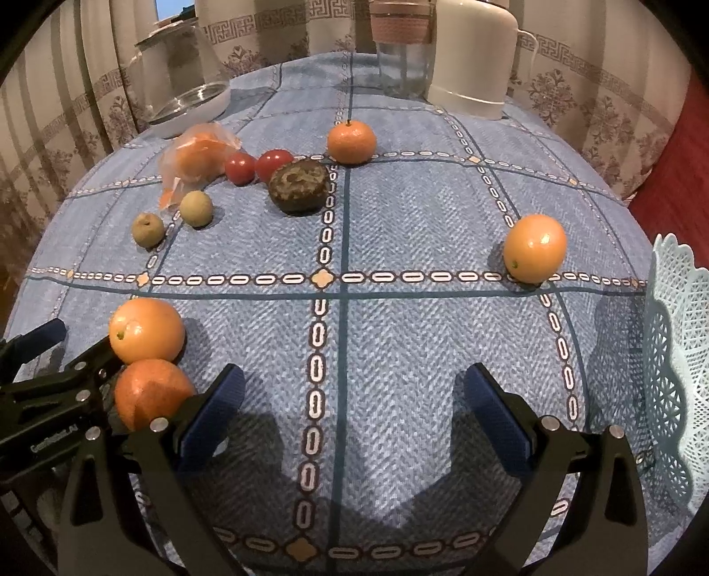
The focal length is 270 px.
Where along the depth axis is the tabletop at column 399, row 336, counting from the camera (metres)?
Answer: 0.124 m
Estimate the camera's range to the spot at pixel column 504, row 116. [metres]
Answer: 0.303 m
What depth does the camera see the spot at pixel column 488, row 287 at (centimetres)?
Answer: 13.6 cm
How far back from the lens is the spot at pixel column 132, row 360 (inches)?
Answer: 3.6 in
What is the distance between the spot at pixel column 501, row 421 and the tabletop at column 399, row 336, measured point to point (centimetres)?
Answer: 6.2 cm
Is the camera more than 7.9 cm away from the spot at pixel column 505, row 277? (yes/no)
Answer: yes
